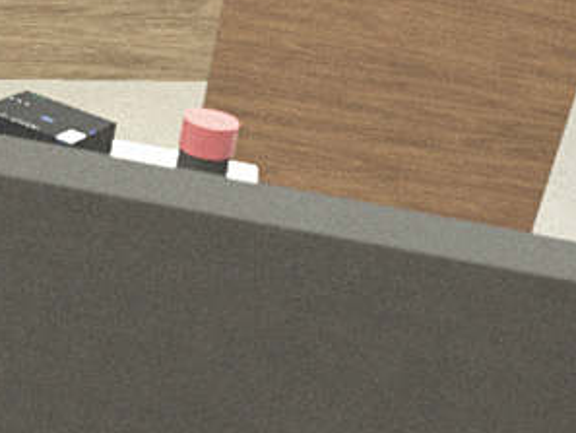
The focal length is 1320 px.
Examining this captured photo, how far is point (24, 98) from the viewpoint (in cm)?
110.4

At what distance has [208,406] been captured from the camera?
0.885 feet

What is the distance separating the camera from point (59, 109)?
1.096 m

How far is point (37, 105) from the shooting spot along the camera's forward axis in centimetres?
109.4
